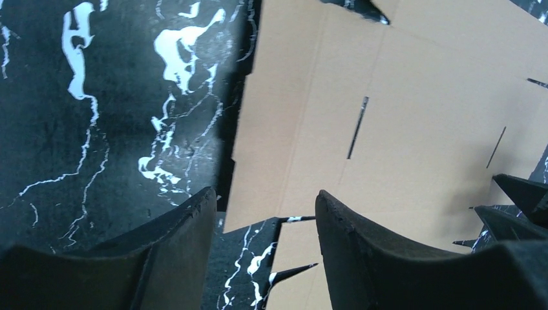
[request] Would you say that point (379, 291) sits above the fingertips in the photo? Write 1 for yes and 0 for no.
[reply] 0
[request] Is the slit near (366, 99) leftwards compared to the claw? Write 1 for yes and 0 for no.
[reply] 0
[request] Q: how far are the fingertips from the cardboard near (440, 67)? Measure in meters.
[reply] ~0.238 meters
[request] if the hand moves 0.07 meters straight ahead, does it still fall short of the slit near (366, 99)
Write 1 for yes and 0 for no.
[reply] 1
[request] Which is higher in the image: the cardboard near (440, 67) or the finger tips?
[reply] the cardboard near (440, 67)
